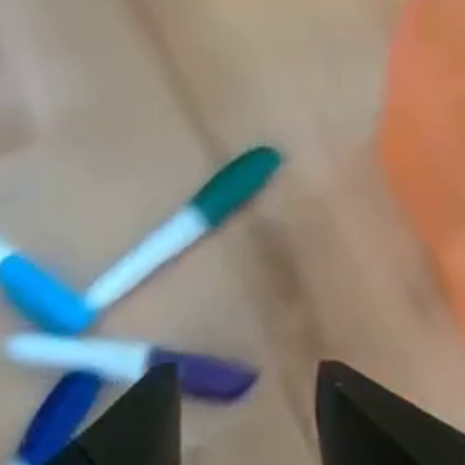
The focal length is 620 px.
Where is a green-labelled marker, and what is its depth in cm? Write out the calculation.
Pixel: (236, 183)
Edges: (94, 309), (273, 150)
Size in pixels = sqrt((273 - 94)**2 + (309 - 150)**2) = 239 px
Real size ~ 8.6 cm
Depth = focal length * real size / size in pixels = 620 * 8.6 / 239 = 22.3 cm
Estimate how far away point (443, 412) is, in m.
0.212
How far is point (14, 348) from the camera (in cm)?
21.5
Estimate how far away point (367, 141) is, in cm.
23.5
